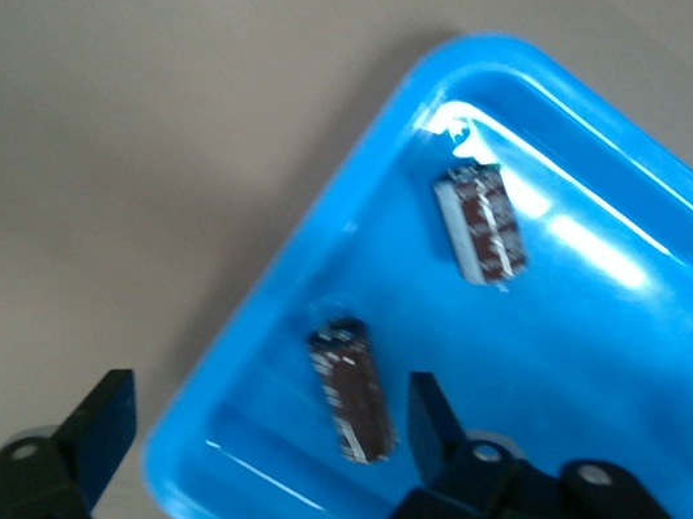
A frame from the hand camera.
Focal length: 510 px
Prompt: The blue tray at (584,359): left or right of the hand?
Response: Right

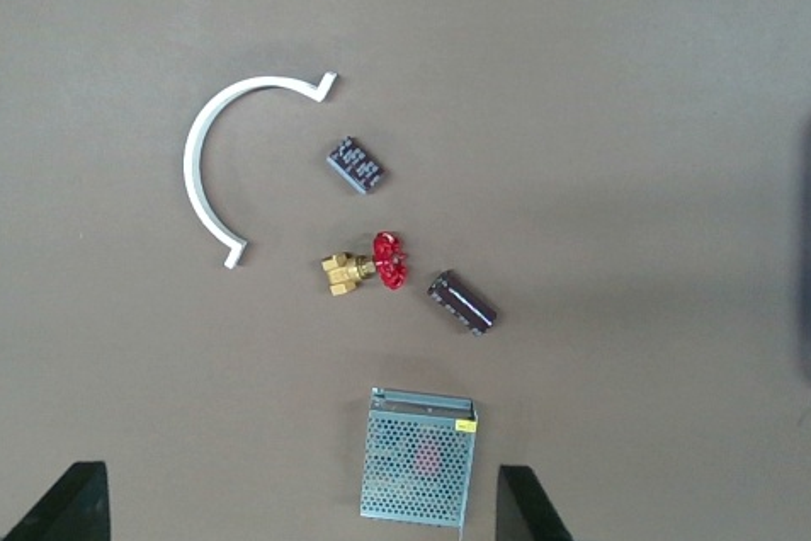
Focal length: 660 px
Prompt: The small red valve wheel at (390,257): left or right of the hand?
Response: Right

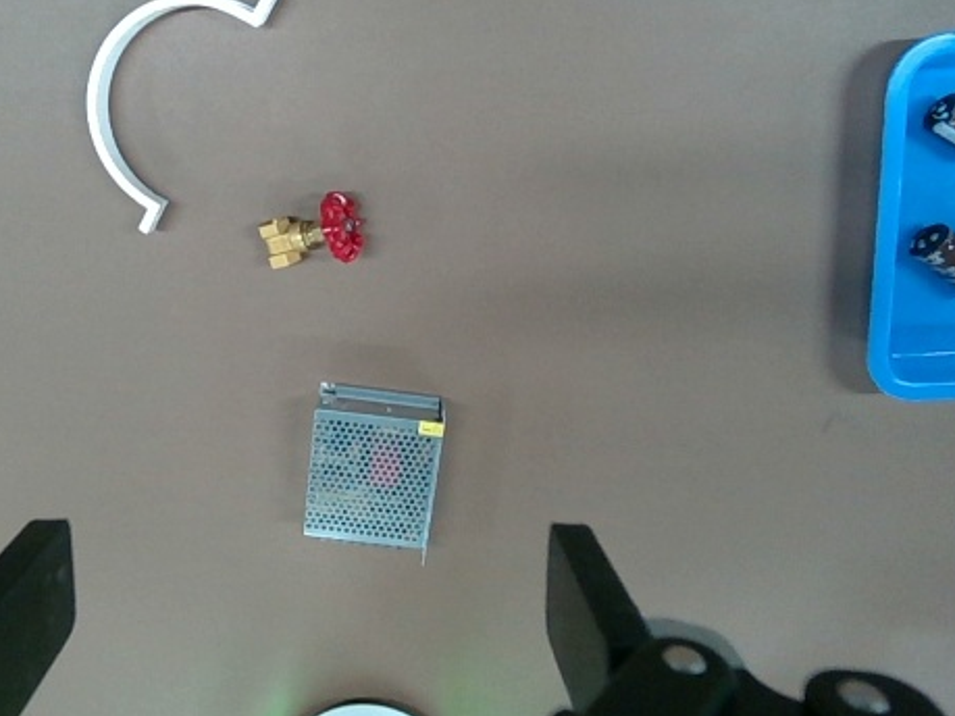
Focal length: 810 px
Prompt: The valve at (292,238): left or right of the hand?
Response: Left

